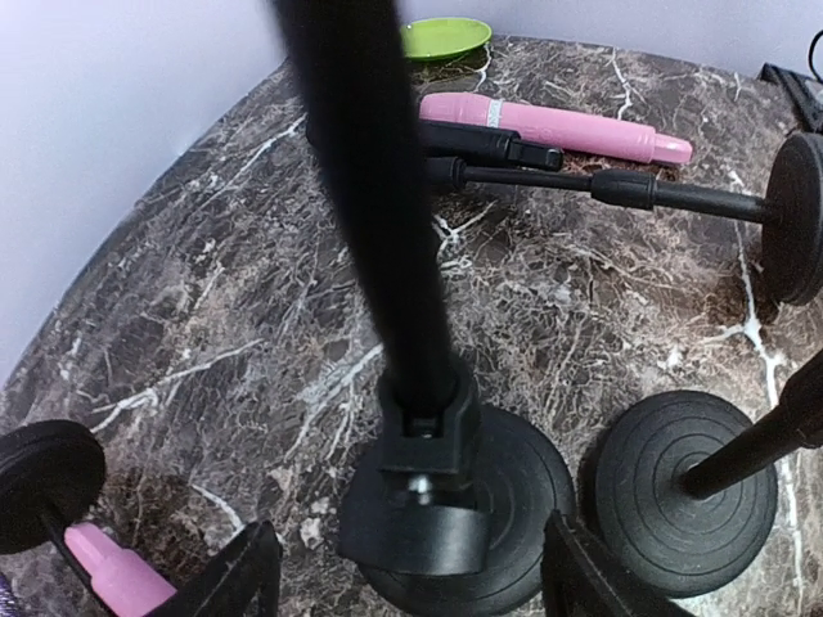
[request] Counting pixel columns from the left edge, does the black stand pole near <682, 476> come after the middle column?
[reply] Yes.
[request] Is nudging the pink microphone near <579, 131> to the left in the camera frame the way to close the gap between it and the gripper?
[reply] Yes.
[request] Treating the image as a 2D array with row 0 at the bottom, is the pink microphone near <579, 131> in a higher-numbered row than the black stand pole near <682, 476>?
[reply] Yes.
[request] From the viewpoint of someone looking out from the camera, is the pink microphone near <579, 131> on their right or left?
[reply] Right.
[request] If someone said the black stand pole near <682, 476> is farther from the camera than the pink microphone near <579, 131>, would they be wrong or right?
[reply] Wrong.
